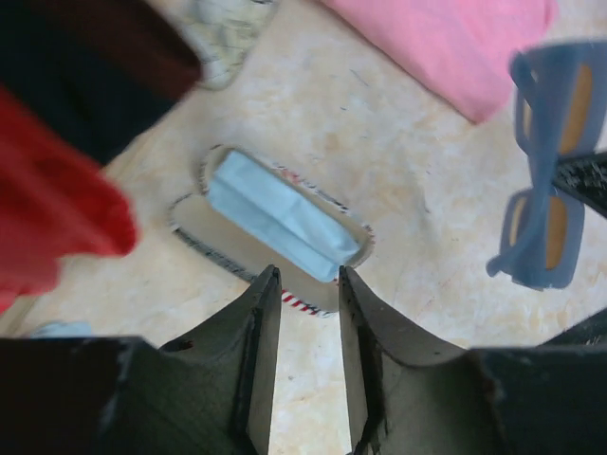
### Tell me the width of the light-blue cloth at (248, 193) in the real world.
Approximately 5.5 centimeters

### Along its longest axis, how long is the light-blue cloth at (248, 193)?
Approximately 13.5 centimeters

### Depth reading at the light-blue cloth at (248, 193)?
Approximately 31.2 centimeters

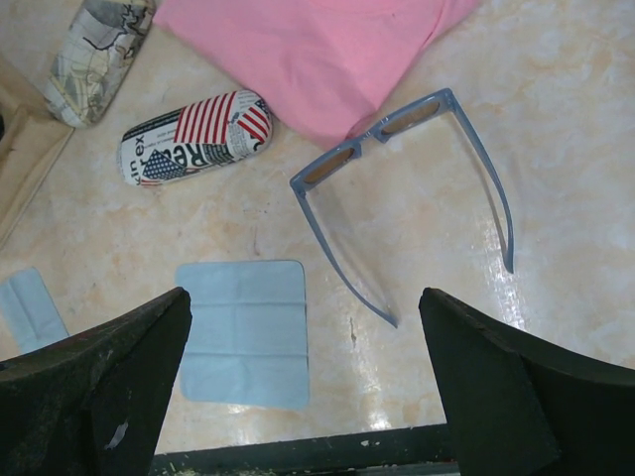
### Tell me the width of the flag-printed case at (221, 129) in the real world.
Approximately 6.0 centimeters

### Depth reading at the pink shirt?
Approximately 33.2 centimeters

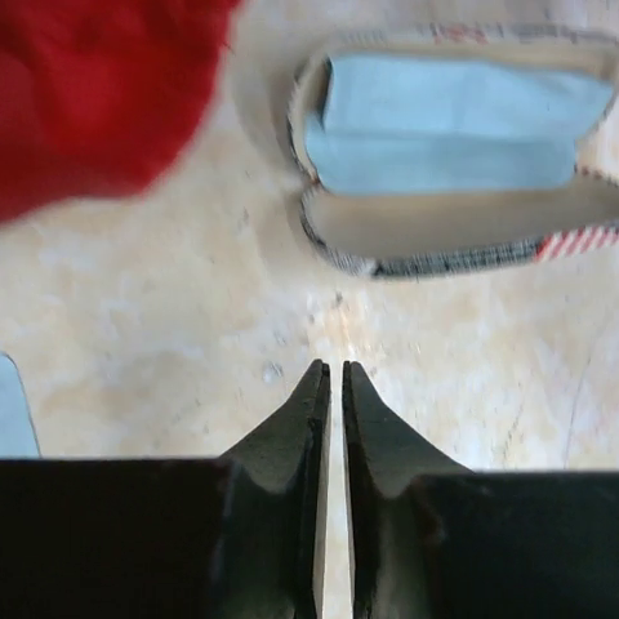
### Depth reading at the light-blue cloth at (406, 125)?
Approximately 21.4 centimeters

